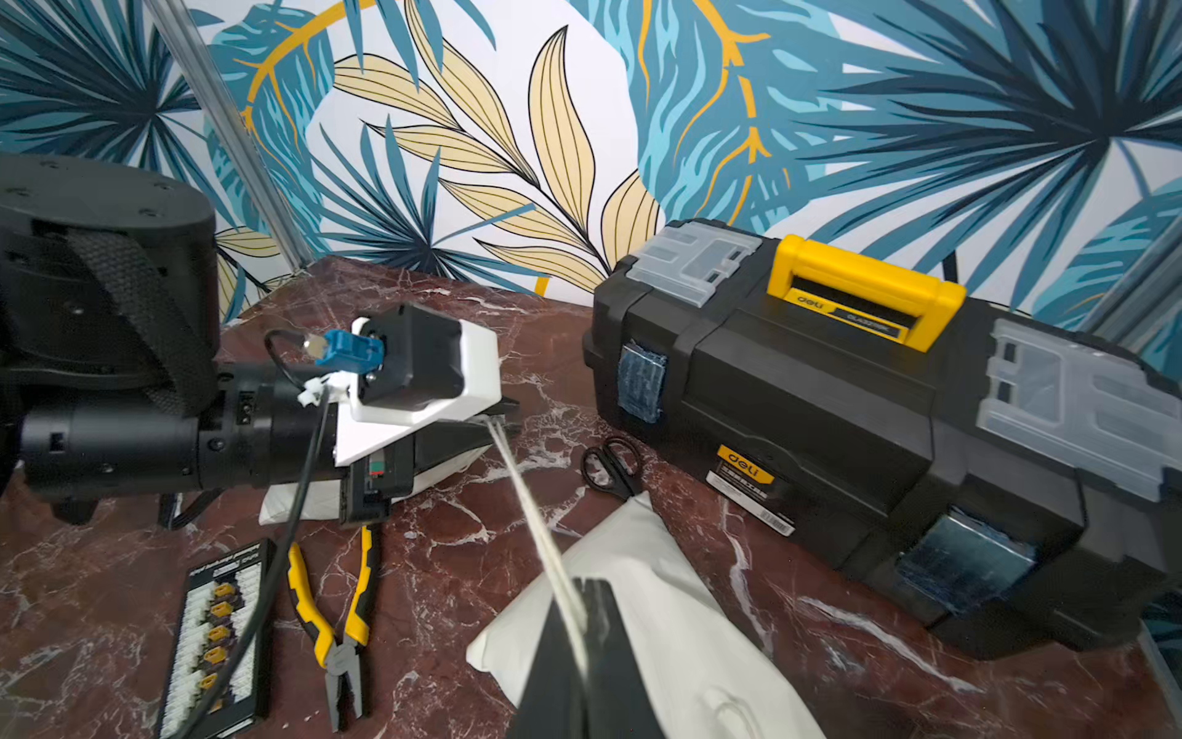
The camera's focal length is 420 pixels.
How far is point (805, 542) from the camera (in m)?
0.38
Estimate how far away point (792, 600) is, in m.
0.37
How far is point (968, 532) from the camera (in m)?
0.27
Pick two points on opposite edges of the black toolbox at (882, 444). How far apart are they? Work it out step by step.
Physical size ≈ 23.7 cm
Endpoints: (835, 568), (946, 282)
Size in the image = √((946 − 835)² + (568 − 282)²) = 307 px
